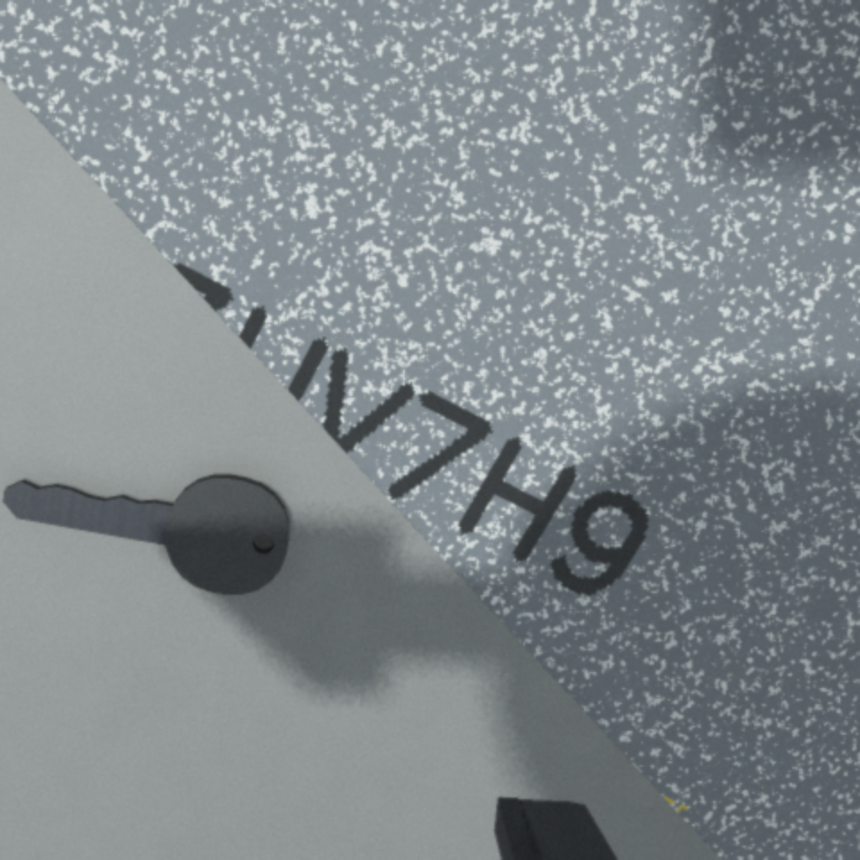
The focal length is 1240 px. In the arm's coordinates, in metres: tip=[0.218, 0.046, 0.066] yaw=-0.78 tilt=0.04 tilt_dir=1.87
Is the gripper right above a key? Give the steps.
Key: at (187, 525)
Where the gripper would land: (245, 500)
Gap right in the picture ≈ -0.011 m
Gap up in the picture ≈ -0.006 m
Picture right, in the arm's axes = (cos(yaw), sin(yaw)) = (cos(-0.78), sin(-0.78)) = (0.711, -0.703)
Picture up, in the arm's axes = (-sin(yaw), cos(yaw)) = (0.703, 0.711)
Move = gap right * picture right + gap up * picture up = -0.011 * (0.711, -0.703) + (-0.006) * (0.703, 0.711) = (-0.012, 0.003) m
Goal = tip + move = (0.218, 0.046) + (-0.012, 0.003) = (0.206, 0.049) m
Length of the move = sqrt((-0.012)^2 + 0.003^2) = 0.012 m
Lined up (within 0.02 m)? 0.012 < 0.02, so yes
